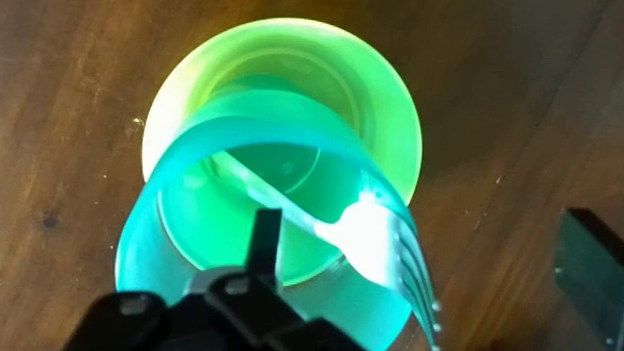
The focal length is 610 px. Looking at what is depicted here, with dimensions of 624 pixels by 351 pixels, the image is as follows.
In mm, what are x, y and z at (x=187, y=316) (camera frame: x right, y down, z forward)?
(-24, 27, 118)

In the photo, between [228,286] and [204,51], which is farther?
[204,51]

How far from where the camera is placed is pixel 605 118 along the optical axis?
12.85 inches

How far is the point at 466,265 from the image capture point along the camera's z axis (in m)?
0.348

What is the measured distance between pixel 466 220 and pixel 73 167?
20.8 cm

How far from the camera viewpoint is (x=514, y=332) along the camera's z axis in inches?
14.50

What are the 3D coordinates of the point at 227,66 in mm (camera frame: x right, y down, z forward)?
(-39, -50, 281)

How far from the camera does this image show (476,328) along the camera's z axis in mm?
364

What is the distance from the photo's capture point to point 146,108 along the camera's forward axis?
295 mm

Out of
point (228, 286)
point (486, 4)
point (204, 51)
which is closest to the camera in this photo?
point (228, 286)

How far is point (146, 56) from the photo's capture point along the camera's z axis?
0.944ft

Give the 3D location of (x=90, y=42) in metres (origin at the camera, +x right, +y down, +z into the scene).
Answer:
(-0.102, -0.062, 0.283)

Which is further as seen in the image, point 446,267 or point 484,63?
point 446,267

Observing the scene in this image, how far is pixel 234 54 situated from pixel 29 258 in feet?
0.497

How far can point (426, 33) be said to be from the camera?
0.982ft

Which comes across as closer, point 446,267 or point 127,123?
point 127,123

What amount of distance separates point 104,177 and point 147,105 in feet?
0.141

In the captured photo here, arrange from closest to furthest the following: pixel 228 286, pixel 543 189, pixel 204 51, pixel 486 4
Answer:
pixel 228 286
pixel 204 51
pixel 486 4
pixel 543 189

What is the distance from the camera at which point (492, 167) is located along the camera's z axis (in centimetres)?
32.9

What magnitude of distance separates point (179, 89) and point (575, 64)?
0.199m

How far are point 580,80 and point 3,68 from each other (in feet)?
0.926

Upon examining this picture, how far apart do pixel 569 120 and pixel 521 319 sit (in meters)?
0.122

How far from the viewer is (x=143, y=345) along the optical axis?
0.103 meters
